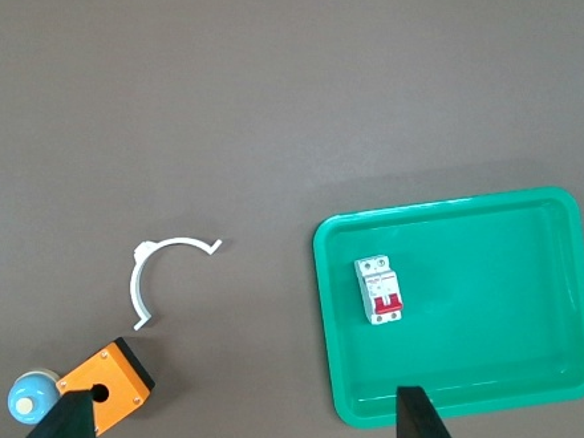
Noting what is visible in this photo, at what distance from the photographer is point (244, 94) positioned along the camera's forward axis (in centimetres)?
65.2

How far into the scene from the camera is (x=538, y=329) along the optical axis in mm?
665

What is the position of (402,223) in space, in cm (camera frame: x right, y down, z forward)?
(14.0, 0.6, 65.8)

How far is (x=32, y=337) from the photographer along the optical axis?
0.64 m

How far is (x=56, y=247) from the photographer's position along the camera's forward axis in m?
0.64

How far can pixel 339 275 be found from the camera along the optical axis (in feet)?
2.15

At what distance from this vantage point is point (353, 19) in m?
0.66

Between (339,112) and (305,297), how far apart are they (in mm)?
241

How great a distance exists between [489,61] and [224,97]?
0.34 metres

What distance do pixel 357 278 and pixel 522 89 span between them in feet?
1.06

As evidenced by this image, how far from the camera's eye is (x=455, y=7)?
0.66m

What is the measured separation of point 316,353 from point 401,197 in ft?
0.74

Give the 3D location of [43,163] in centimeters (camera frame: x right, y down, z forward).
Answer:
(-31.7, -7.0, 64.2)

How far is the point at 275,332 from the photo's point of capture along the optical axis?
25.76 inches

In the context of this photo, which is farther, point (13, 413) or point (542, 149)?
point (542, 149)

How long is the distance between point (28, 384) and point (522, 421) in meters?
0.62

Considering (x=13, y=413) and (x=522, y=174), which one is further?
(x=522, y=174)

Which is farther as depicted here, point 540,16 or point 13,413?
point 540,16

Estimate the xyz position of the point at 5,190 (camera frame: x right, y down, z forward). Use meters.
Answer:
(-0.364, -0.036, 0.641)

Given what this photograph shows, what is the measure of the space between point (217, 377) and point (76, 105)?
1.279 feet

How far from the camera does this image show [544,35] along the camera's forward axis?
2.186 feet
